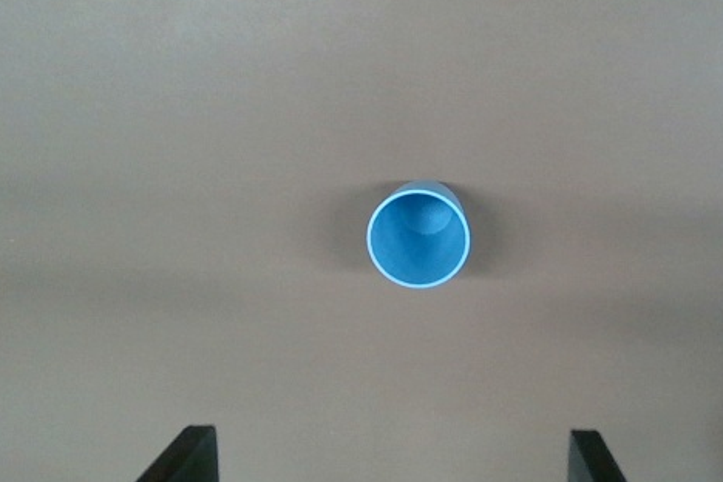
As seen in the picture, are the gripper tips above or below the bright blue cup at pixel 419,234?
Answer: below
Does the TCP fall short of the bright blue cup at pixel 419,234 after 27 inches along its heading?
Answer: nope
